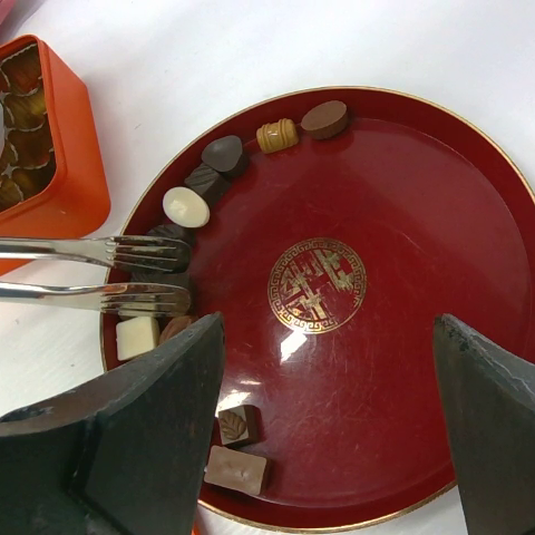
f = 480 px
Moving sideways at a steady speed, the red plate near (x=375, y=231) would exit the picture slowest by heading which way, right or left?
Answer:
left
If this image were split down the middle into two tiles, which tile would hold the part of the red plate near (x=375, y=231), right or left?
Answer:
right
